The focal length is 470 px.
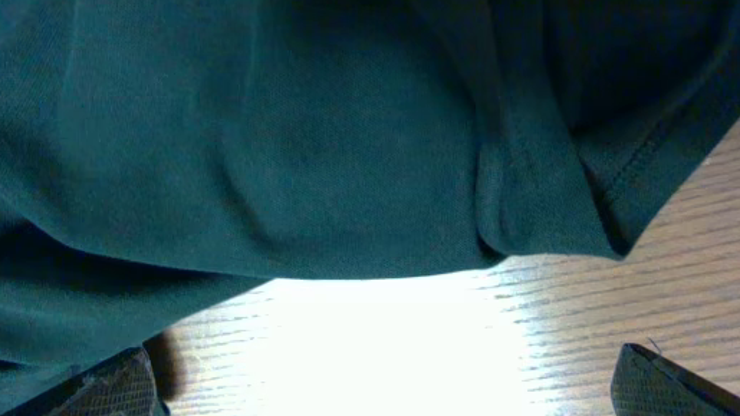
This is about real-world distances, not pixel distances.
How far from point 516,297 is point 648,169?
0.209ft

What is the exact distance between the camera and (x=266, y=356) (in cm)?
19.7

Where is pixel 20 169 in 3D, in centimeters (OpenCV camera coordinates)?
(-13.4, -1.5, 18.0)

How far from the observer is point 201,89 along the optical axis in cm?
16.5

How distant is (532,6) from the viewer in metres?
0.144

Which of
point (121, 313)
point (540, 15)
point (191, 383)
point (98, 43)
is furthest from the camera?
point (191, 383)

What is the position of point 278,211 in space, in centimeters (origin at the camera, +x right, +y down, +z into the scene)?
(-3.3, 0.1, 16.6)

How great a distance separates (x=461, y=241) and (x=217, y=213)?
0.289 feet

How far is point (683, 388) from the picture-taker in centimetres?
7.3

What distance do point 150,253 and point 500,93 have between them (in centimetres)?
14.0

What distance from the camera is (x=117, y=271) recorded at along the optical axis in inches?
7.46

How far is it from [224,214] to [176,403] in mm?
102

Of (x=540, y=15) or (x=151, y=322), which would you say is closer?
(x=540, y=15)

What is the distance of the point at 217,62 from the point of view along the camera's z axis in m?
0.162

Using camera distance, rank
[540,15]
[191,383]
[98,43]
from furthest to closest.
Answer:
[191,383]
[98,43]
[540,15]

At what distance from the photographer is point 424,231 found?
162 mm

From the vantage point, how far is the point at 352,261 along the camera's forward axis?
0.170 m

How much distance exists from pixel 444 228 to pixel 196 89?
10.0 centimetres

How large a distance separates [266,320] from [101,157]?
9.0cm

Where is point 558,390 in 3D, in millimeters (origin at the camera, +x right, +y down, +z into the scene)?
(74, 72, 181)

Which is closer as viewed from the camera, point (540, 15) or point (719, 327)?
point (540, 15)

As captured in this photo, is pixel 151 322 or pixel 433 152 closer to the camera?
pixel 433 152

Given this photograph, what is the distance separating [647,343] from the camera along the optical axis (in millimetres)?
171
